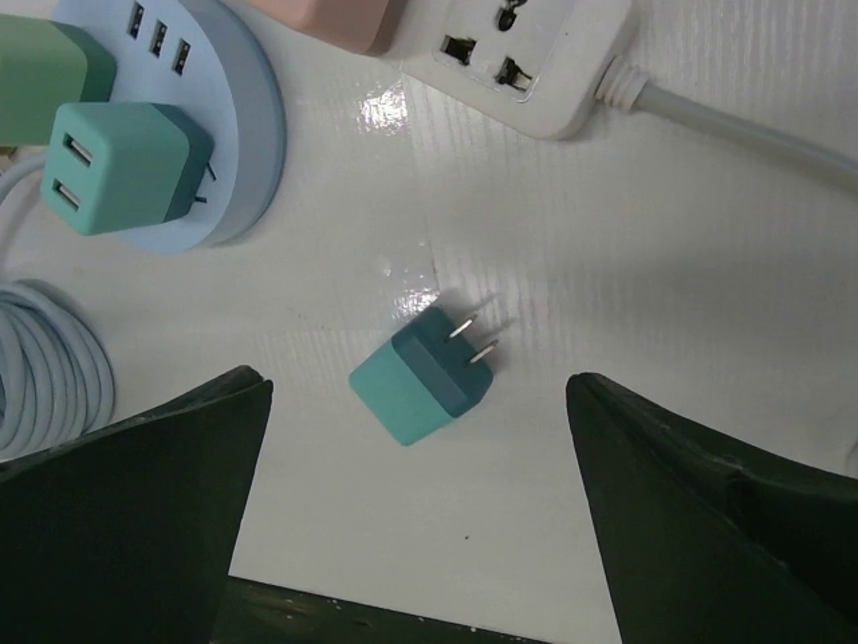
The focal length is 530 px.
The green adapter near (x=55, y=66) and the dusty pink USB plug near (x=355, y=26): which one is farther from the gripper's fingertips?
The green adapter.
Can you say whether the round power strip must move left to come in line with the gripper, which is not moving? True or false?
False.
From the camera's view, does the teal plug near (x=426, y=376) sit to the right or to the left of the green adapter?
Right.
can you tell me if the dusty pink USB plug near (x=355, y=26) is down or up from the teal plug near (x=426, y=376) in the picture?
Up.
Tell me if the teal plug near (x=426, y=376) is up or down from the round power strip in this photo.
Down.
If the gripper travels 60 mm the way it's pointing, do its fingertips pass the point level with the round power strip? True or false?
False.
